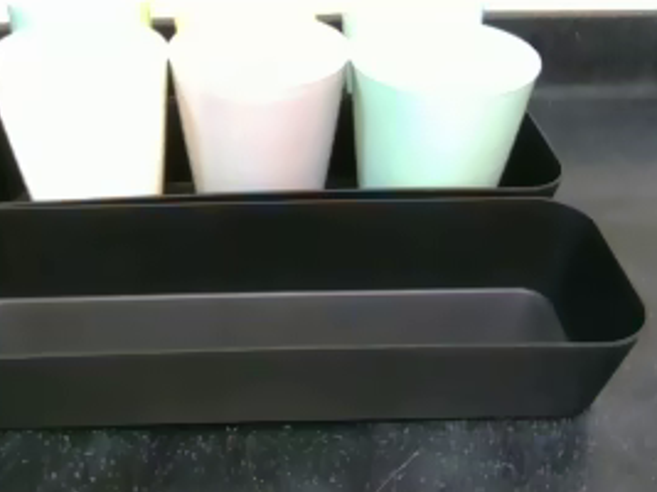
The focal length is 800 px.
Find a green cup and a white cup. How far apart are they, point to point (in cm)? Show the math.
Green cup: pixel (439, 138), depth ≈ 33.4 cm
White cup: pixel (77, 82), depth ≈ 33.8 cm
Difference in the image plane ≈ 15.5 cm
Depth difference = 33.8 − 33.4 = 0.4 cm
Straight-line distance = √(difference in the image plane² + depth difference²) = √(15.5² + 0.4²) = 15.5 cm
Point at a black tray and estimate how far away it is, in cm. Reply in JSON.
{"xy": [286, 308], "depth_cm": 34.5}
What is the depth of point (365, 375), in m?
0.281
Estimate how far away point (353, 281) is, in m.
0.350
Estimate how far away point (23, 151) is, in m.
0.344
